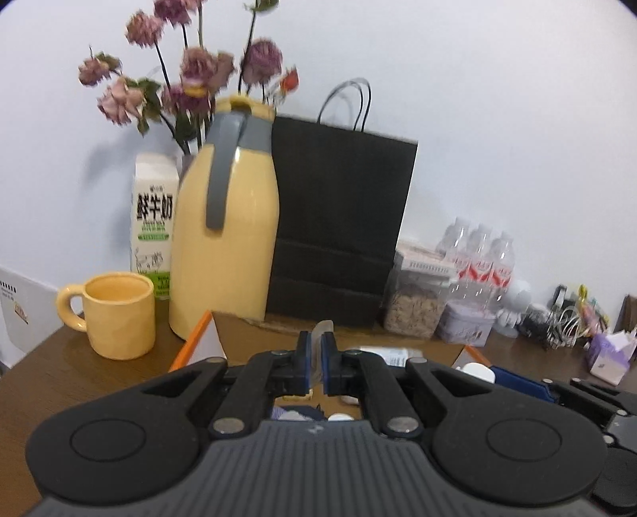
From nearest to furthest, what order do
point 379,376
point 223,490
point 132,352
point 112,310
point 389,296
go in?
point 223,490 → point 379,376 → point 112,310 → point 132,352 → point 389,296

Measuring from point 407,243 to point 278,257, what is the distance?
256 millimetres

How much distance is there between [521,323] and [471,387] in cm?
72.0

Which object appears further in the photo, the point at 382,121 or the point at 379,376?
the point at 382,121

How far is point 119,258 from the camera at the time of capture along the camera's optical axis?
59.3cm

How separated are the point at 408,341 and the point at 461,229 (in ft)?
1.104

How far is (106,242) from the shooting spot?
58.2 centimetres

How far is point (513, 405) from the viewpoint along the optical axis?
0.187 ft

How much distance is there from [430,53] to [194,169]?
53.8cm

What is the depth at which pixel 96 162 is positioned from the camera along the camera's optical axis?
52.8 cm

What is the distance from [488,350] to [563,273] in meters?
0.405

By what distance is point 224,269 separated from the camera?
1.103ft

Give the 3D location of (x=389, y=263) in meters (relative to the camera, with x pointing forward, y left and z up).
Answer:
(0.479, -0.119, 0.004)

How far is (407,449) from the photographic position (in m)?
0.050

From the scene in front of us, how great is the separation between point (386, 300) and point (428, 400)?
1.504 ft

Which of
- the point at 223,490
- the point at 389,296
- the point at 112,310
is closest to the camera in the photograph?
the point at 223,490

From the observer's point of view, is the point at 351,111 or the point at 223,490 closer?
the point at 223,490

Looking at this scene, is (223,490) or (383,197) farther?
(383,197)

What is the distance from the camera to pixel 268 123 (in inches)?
13.31

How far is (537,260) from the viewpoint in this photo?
614mm

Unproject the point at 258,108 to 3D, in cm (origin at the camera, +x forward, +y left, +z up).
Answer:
(31.4, 6.9, 18.7)

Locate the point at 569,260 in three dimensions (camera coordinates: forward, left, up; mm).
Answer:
(615, -715, 16)

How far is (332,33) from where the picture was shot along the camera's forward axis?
1.539ft
